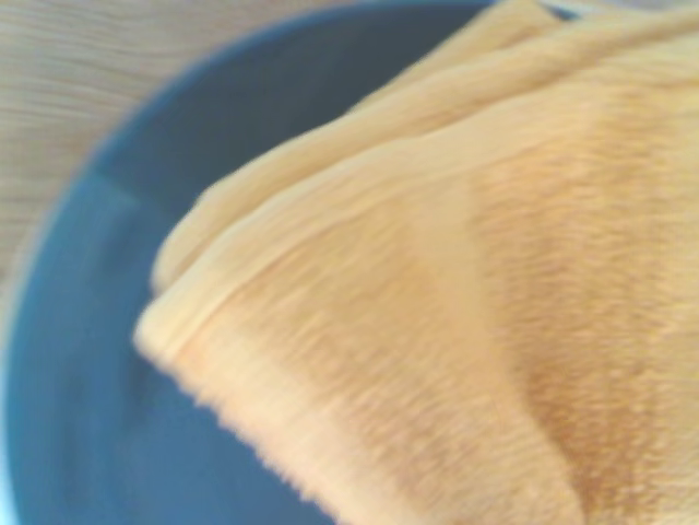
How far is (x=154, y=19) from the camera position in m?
0.179

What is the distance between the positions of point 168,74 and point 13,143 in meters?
0.047

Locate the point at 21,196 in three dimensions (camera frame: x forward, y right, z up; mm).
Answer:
(183, -94, 19)

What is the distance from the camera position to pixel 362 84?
0.564 ft

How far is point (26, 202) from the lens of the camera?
0.184 m

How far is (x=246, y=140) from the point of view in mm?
174

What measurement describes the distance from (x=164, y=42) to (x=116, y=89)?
0.060 feet

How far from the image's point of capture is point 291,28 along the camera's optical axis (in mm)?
173

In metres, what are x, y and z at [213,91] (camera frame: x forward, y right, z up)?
(0.174, -0.038, 0.046)

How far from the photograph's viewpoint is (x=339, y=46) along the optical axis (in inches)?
6.79

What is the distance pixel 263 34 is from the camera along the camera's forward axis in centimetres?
17.5

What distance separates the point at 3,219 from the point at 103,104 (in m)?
0.043

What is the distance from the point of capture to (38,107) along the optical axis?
0.596 ft
